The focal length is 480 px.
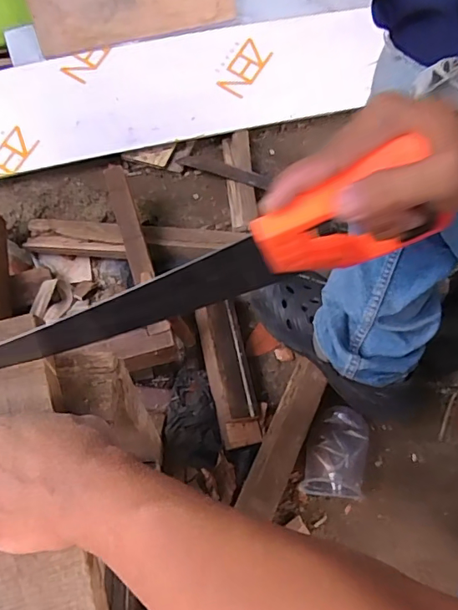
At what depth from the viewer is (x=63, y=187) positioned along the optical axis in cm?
95.6

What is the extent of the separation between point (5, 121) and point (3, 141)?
0.04 meters

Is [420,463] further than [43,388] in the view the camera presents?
Yes

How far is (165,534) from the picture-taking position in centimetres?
21.3

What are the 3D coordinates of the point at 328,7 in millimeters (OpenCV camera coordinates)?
(213, -628, 1101)

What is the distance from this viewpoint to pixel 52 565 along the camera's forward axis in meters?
0.29

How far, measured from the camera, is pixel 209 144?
1.01 meters

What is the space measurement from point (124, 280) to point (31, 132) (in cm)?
35.0

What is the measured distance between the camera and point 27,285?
2.811 feet

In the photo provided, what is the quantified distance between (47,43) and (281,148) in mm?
499

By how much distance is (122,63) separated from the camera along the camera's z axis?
1.00m

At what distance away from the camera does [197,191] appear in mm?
965

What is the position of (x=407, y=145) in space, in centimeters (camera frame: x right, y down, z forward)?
(9.5, -8.3, 26.7)

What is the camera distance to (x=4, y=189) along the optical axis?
3.115 ft

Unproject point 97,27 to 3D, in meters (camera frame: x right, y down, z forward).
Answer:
(-0.258, -0.531, 0.990)

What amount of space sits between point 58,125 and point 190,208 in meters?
0.30

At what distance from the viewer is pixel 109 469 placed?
26.0cm

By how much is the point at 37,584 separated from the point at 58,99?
911 millimetres

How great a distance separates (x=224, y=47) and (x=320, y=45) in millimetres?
203
